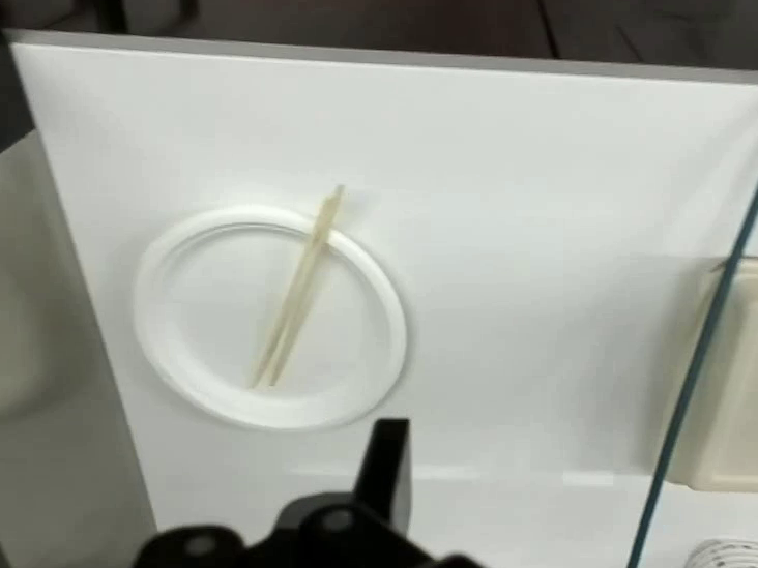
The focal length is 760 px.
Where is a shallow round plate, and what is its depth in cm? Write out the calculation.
Location: (217, 265)
Endpoints: (135, 318), (405, 318)
Apparent span = 405 - 135 = 270 px
Actual span ≈ 22.5 cm
Distance from the camera = focal length × actual span / apparent span = 760 × 22.5 / 270 = 63.3 cm
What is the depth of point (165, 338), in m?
0.653
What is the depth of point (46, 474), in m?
0.587
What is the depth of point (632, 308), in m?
0.636
